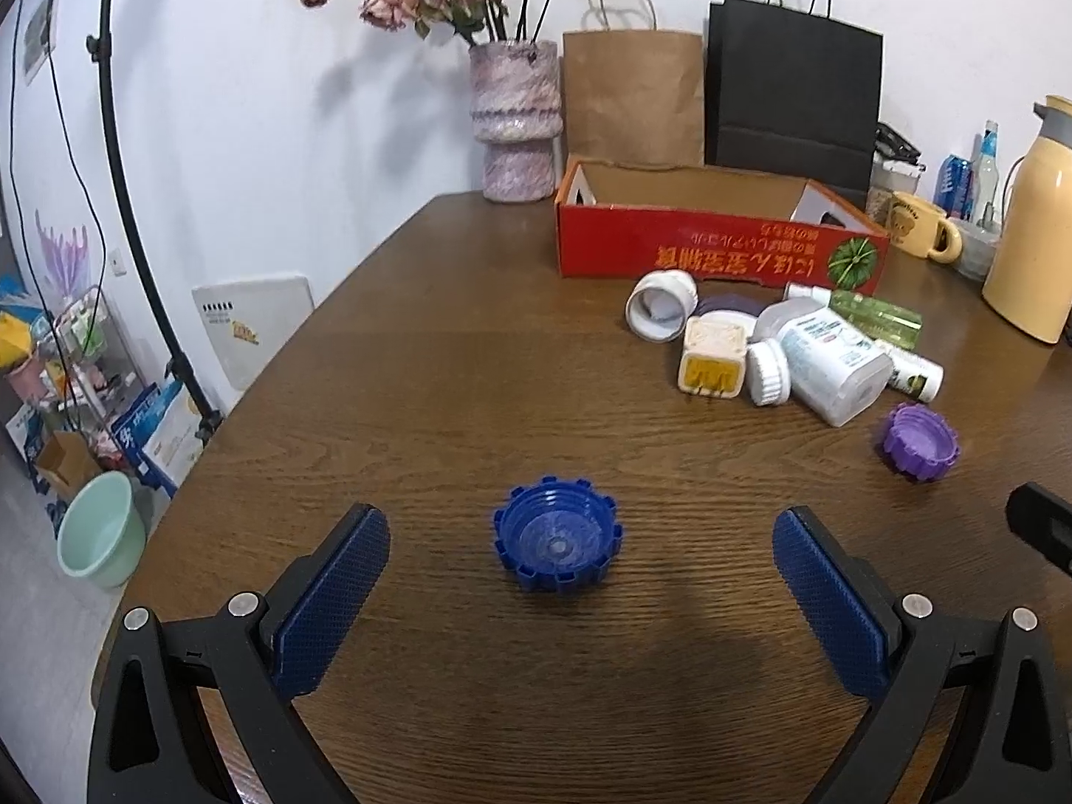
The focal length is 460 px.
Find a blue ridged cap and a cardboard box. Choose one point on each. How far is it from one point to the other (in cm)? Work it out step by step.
Blue ridged cap: pixel (559, 537), depth ~ 18.7 cm
Cardboard box: pixel (703, 221), depth ~ 36.5 cm
Offset across the image ~ 23.2 cm
Depth offset = 36.5 - 18.7 = 17.8 cm
Total distance = sqrt(offset across the image**2 + depth offset**2) = sqrt(23.2**2 + 17.8**2) = 29.2 cm
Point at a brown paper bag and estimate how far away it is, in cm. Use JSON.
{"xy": [633, 88], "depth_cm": 55.1}
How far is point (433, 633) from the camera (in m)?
0.158
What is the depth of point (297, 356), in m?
0.317
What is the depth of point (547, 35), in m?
0.552
